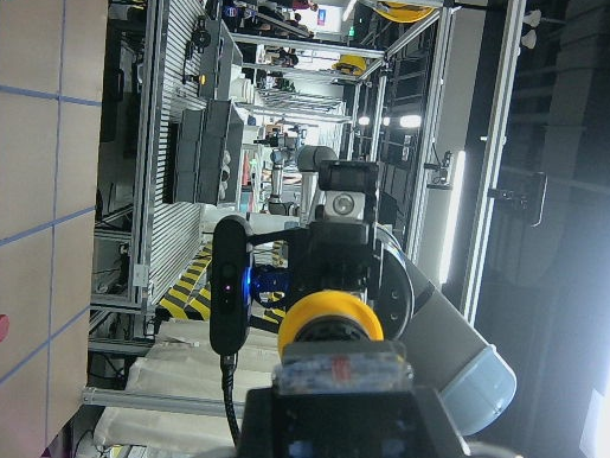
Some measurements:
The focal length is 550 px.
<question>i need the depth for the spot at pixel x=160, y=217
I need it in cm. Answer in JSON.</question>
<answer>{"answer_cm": 204}</answer>
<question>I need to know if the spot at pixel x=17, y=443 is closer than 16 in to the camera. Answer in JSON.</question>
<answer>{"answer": false}</answer>
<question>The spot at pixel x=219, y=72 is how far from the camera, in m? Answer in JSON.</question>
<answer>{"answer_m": 2.38}</answer>
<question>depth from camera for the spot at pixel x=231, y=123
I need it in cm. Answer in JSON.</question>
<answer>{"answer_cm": 227}</answer>
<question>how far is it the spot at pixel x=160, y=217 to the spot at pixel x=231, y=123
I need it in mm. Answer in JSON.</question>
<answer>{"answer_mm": 511}</answer>
